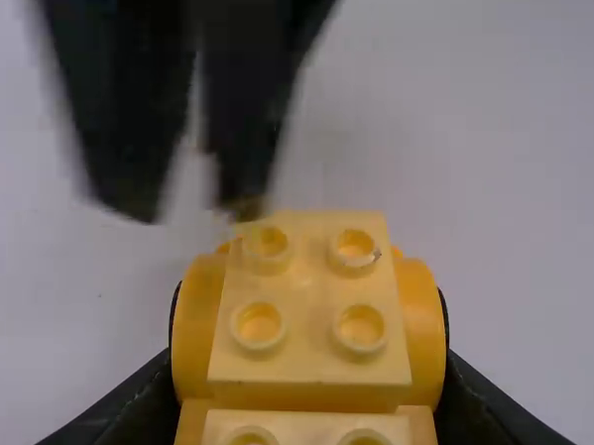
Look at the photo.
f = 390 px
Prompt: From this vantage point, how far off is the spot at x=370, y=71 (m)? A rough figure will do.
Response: 0.19 m

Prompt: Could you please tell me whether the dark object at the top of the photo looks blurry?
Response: Yes, it does.

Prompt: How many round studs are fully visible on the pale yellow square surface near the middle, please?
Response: Four studs.

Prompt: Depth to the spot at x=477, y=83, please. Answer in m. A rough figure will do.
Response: 0.18 m

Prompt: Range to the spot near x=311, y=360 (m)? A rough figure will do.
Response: 0.06 m

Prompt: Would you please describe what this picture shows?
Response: A close-up shows a yellow and orange toy-brick-like object with round studs at the bottom, with black gripper-like parts on either side of it, a blurry dark object above and a plain greyish surface behind.

